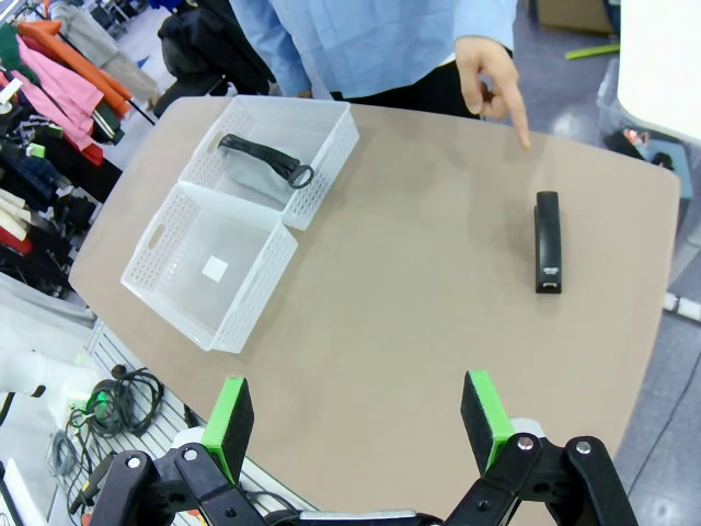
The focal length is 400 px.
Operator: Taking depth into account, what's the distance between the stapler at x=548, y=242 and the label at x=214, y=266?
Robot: 52.4 centimeters
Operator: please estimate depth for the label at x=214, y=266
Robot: 66.1 centimeters
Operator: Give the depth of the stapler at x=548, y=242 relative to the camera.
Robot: 42.0 centimeters
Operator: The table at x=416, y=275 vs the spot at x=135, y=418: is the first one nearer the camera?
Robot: yep
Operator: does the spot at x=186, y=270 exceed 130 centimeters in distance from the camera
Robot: nope
